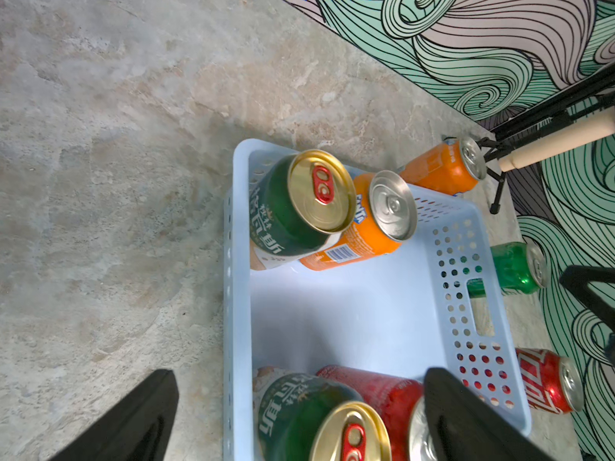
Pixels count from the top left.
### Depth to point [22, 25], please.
19.7 cm.

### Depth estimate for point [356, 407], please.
14.1 cm.

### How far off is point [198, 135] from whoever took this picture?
25.5 cm.

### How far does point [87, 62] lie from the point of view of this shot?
21.6 cm.

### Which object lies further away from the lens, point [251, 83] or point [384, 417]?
Point [251, 83].

